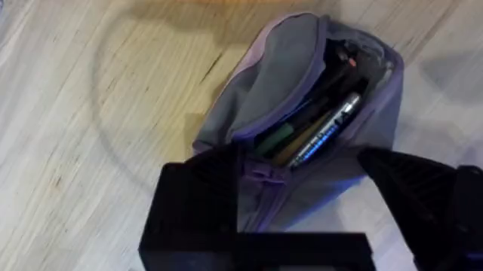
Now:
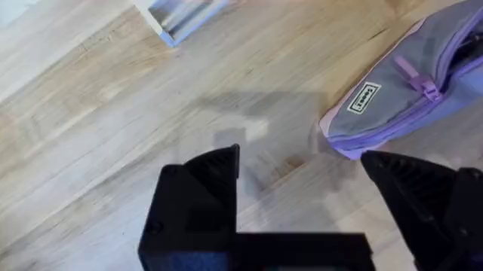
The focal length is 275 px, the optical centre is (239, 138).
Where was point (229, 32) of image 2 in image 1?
out of view
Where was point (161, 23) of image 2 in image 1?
out of view
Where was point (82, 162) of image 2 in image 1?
out of view
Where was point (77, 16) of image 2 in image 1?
out of view
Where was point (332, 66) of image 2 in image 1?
[169, 134]
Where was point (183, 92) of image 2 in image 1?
out of view
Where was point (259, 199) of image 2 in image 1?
out of view
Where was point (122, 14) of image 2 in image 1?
out of view
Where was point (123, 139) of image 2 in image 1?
out of view
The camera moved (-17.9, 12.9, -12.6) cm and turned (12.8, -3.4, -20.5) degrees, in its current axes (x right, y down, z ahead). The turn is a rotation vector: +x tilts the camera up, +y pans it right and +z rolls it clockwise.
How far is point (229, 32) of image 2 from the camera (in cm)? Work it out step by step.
Match in image 1: out of view, so can't triangulate
Depth by eye ≈ 38.1 cm
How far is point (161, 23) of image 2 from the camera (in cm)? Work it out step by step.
Match in image 1: out of view, so can't triangulate
Depth by eye ≈ 34.5 cm
